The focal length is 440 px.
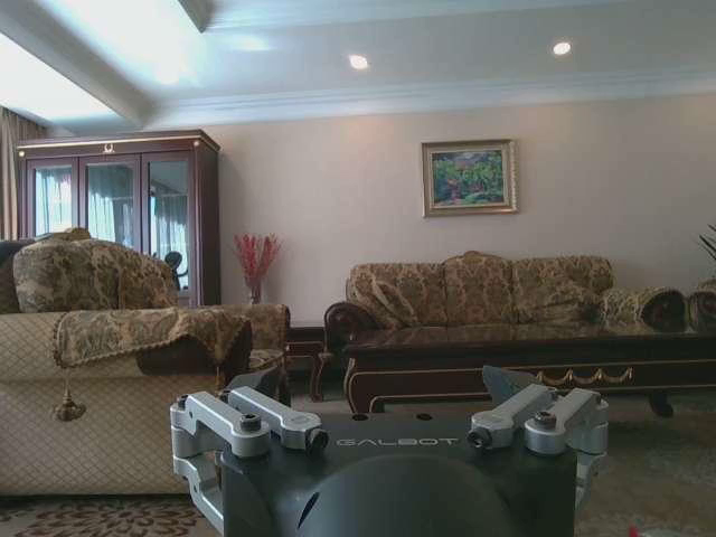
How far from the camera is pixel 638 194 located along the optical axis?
3521mm

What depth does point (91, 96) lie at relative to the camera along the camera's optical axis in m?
3.167

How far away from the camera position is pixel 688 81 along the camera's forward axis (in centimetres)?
354.5

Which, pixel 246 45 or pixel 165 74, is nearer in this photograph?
pixel 246 45

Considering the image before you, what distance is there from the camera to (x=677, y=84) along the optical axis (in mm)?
3548

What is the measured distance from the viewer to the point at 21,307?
1470 mm

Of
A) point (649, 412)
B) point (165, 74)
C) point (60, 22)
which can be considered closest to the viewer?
point (649, 412)

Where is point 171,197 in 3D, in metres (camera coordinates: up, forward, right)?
(0.597, 3.360, -1.435)

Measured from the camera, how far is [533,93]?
11.859 feet

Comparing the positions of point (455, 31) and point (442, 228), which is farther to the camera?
point (442, 228)

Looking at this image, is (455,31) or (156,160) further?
(156,160)

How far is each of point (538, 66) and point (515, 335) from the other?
2.683 m

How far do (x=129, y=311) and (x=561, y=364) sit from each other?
1.478 metres

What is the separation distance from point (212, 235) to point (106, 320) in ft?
7.370

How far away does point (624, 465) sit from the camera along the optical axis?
161.0 cm

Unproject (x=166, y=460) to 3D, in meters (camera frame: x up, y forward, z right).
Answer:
(-0.569, 1.347, -0.594)

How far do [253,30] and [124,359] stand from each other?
2.378 metres

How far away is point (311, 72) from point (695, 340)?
301.1cm

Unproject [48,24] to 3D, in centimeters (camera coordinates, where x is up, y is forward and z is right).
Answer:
(152.7, 265.2, -188.4)

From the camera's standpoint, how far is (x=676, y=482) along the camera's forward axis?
1461 millimetres

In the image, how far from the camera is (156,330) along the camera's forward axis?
4.314 feet

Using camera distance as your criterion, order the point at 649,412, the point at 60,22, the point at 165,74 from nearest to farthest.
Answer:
1. the point at 649,412
2. the point at 60,22
3. the point at 165,74

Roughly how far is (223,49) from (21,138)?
189.6 cm
